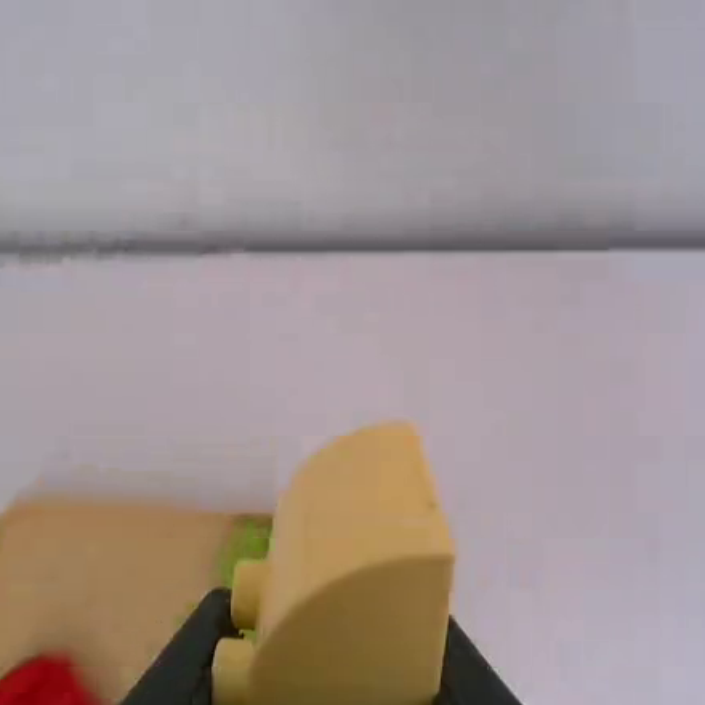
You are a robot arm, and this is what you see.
How far should you strafe to line up with the yellow block seen at (358, 608)? Tell me briefly. -> Looks like 4mm right.
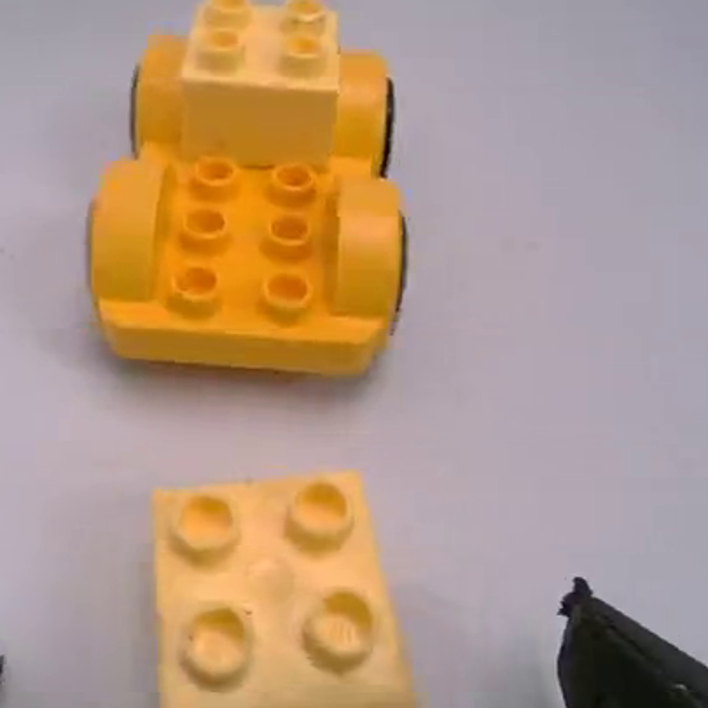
How far should you strafe to line up with the lighter yellow block seen at (259, 97)? Tell me briefly. -> Looks like 3mm left.
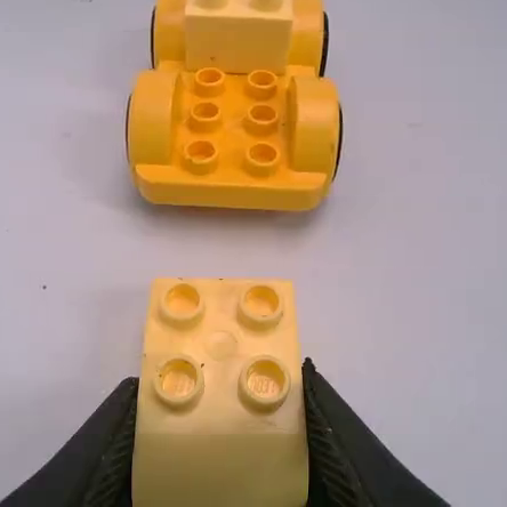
How far should you strafe to line up with the pale yellow block seen at (239, 39)? Tell me briefly. -> Looks like 5mm right.
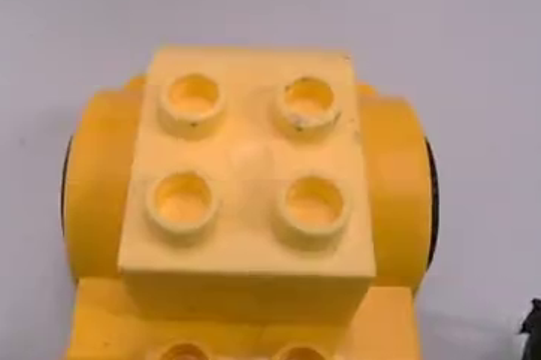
How far should you strafe to line up with the pale yellow block seen at (248, 208)? Tell me briefly. -> Looks like 1mm right.
